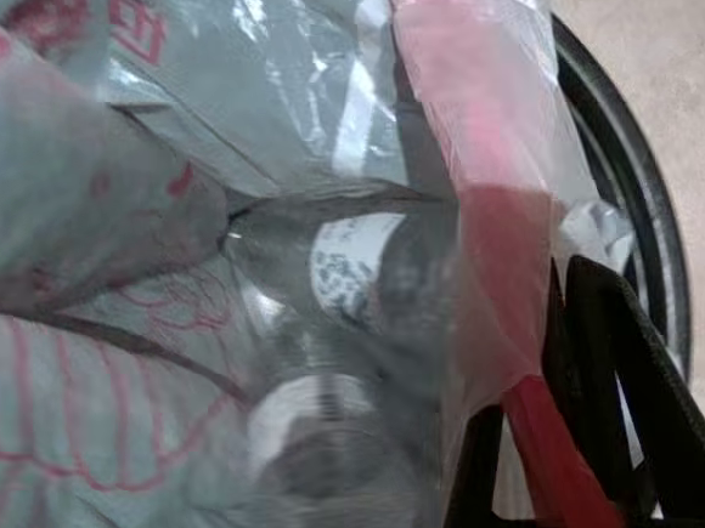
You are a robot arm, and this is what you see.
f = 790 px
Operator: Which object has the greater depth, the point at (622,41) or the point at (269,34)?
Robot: The point at (622,41)
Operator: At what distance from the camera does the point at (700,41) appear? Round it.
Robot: Approximately 19 in
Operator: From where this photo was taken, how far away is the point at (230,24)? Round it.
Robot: Approximately 10 in
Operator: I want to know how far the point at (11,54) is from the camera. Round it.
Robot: Approximately 9 in
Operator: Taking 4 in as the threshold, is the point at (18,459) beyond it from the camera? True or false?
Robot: True
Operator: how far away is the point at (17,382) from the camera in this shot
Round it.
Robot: Approximately 9 in
